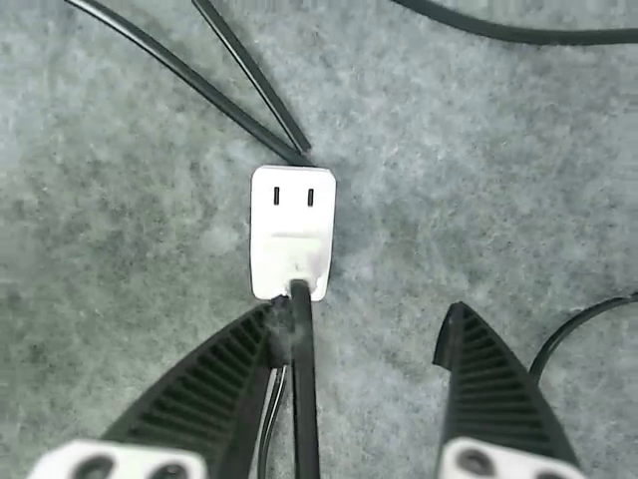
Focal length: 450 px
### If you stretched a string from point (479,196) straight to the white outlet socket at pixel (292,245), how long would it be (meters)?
The direct distance between point (479,196) and the white outlet socket at pixel (292,245) works out to 0.080 meters.

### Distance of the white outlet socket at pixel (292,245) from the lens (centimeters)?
Measured from the camera, the white outlet socket at pixel (292,245) is 16.4 centimeters away.

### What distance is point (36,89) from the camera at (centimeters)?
In camera coordinates, point (36,89) has a depth of 17.0 centimeters.

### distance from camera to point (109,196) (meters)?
Point (109,196) sits 0.176 meters from the camera.

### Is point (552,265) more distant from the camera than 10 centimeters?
Yes.

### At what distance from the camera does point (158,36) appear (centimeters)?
From the lens, point (158,36) is about 17.0 centimeters away.

